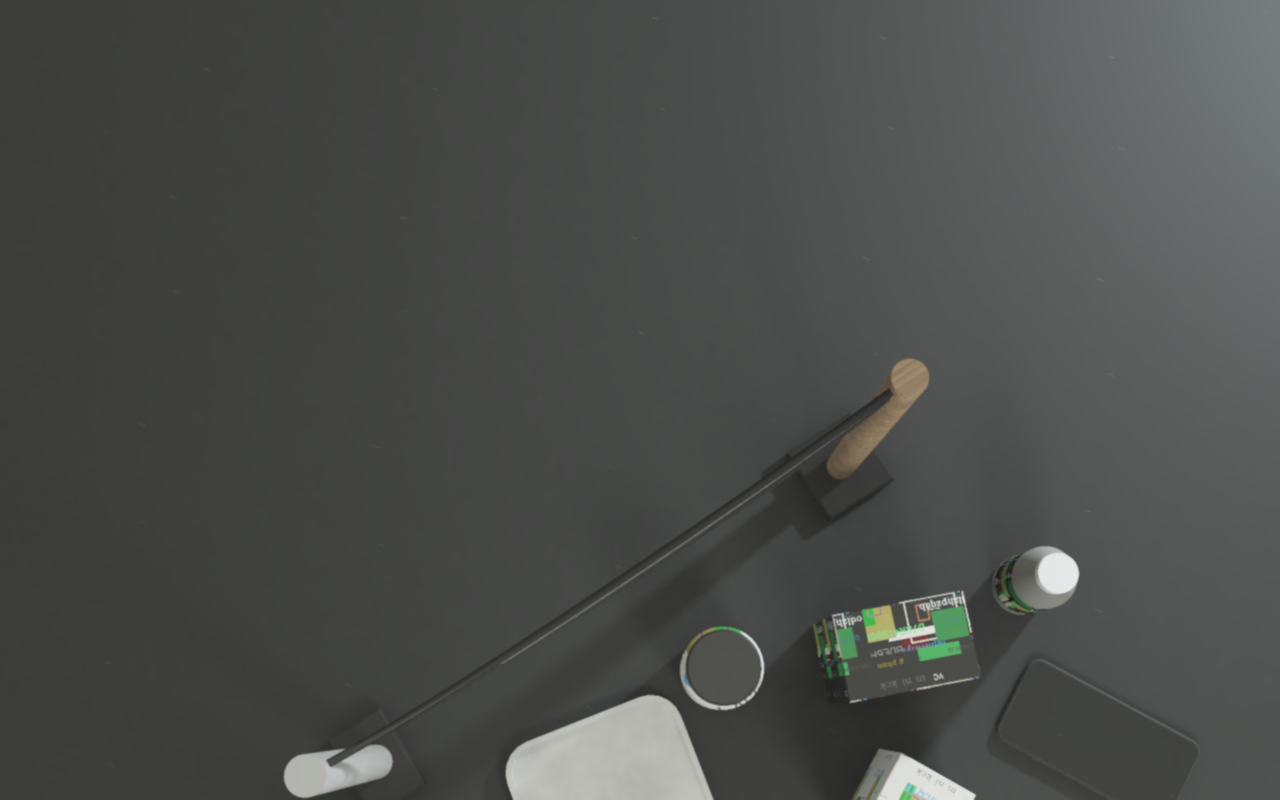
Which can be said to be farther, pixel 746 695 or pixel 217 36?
pixel 217 36

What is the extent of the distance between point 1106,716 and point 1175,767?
2.67 inches

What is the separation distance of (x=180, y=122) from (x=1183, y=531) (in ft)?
3.03

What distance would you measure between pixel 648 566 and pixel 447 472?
327mm

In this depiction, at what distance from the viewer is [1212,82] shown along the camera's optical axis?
5.174 ft

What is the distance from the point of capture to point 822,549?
1.51 metres

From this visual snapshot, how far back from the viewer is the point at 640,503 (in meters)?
1.52

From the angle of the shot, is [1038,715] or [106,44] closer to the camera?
[1038,715]

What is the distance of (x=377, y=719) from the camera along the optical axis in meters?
1.48

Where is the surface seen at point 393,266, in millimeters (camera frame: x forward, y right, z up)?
(1554, -211, 114)

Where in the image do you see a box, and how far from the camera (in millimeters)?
(896,648), 1336 millimeters

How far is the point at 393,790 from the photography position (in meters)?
1.47

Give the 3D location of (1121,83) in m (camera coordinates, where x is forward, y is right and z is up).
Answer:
(1.577, 0.418, 0.275)

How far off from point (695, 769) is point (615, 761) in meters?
0.07

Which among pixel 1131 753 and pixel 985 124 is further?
pixel 985 124

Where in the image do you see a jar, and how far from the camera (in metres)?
(721, 668), 1.377 metres

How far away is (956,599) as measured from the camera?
1.34 meters

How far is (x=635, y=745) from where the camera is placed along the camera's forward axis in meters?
1.48

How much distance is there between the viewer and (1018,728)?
147.8 cm
